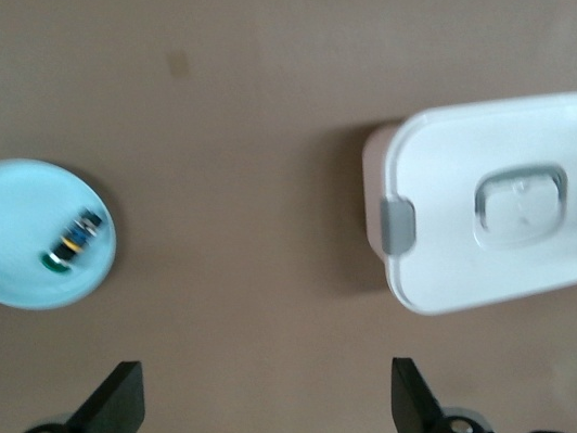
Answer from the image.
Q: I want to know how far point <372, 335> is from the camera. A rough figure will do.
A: Its depth is about 673 millimeters.
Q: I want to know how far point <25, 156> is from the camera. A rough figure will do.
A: Its depth is about 506 millimeters.
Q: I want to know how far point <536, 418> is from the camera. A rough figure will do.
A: Its depth is about 802 millimeters.
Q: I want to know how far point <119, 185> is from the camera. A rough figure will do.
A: Its depth is about 536 millimeters.
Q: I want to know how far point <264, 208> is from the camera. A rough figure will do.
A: Its depth is about 583 millimeters.
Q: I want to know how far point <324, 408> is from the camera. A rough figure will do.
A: Its depth is about 691 millimeters.
